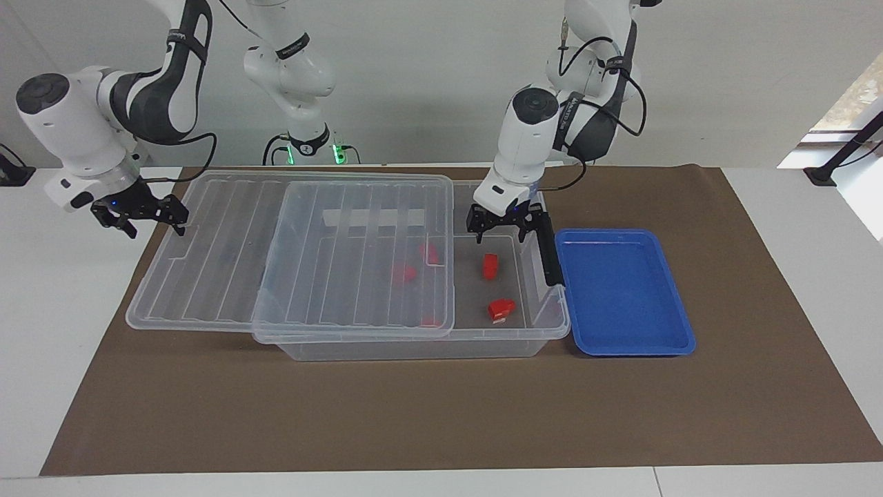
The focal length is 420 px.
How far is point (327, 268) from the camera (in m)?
0.822
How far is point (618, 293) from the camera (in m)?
1.004
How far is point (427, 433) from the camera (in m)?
0.820
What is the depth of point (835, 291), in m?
1.034
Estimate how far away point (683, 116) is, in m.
1.906
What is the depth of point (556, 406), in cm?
85.8
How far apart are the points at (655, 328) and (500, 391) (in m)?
0.384
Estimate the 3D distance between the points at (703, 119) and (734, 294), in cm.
123.5
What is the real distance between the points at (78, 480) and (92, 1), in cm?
150.0
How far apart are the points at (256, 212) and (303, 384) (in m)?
0.374
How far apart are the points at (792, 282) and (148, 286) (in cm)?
143.4
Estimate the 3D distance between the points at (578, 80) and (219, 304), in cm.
102.0
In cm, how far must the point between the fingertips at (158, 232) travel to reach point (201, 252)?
11.8
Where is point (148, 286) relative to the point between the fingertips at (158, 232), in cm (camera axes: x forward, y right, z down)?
-8.8, 4.1, 10.1
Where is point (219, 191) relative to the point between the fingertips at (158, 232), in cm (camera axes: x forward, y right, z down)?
5.2, 9.7, -9.2
